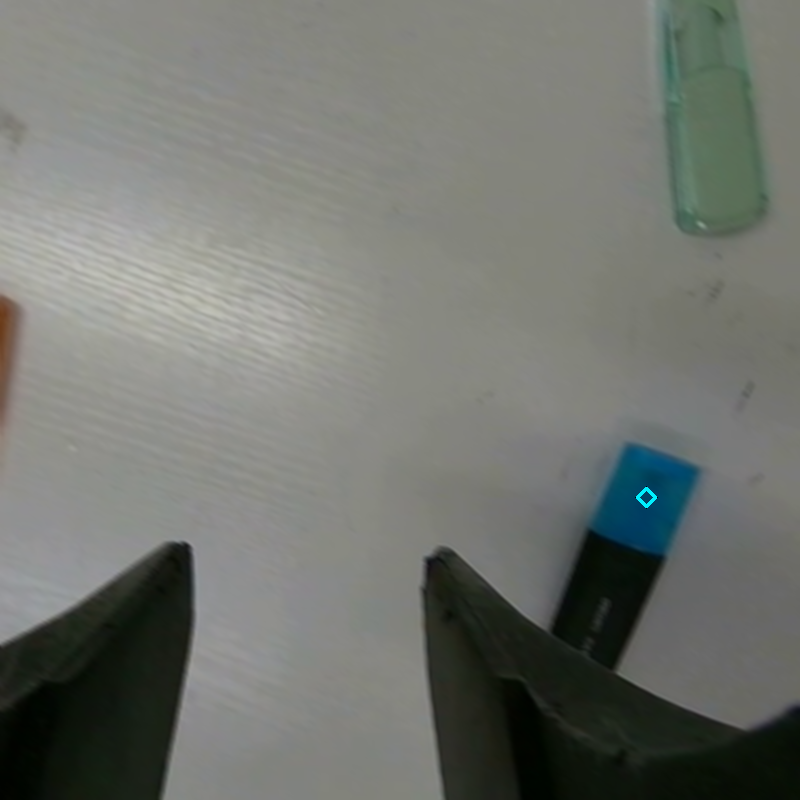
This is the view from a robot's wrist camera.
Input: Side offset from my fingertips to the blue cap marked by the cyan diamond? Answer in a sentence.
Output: For the fingers to line up with the blue cap marked by the cyan diamond, the hand should shift 10.9 cm to the right.
